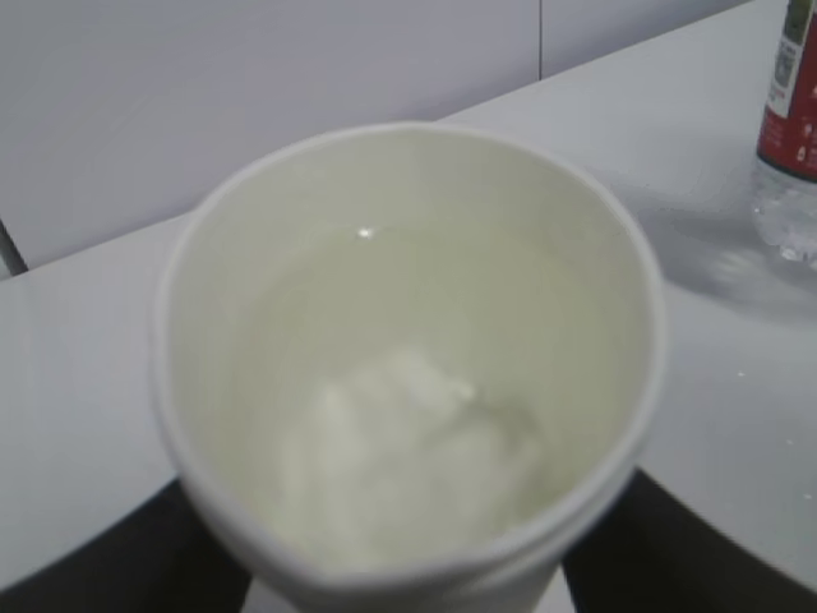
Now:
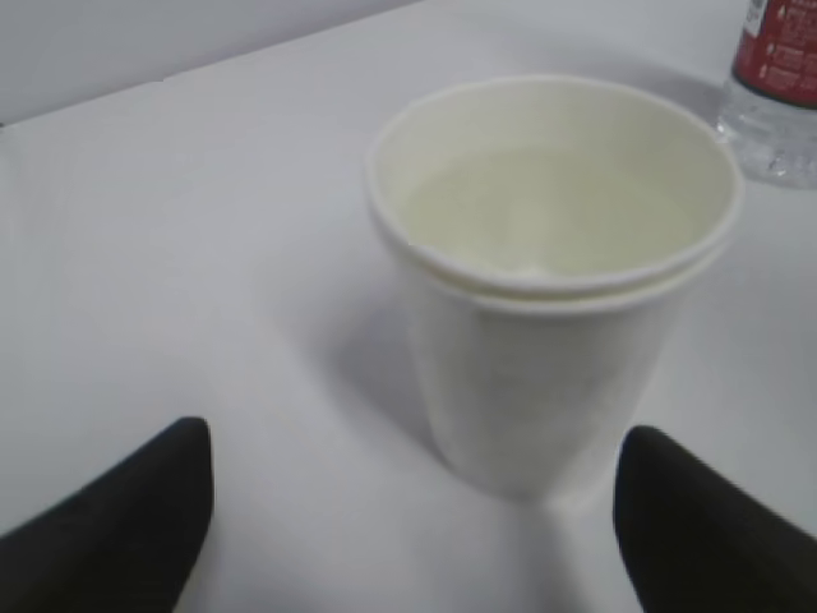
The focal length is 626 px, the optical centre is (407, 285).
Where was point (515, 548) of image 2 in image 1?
out of view
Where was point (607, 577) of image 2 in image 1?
out of view
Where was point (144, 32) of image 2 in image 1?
[145, 191]
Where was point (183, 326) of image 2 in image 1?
hidden
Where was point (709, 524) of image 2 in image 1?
on the gripper
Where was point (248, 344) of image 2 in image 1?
hidden
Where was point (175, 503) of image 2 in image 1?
on the gripper
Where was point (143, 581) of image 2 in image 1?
on the gripper
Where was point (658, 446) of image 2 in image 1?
on the gripper
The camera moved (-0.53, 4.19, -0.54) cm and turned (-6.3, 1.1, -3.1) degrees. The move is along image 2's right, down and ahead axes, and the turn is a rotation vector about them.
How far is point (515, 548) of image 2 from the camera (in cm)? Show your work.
In image 1: out of view, so can't triangulate
Estimated depth ≈ 13.3 cm
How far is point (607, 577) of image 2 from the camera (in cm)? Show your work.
In image 1: out of view, so can't triangulate
Estimated depth ≈ 12.7 cm
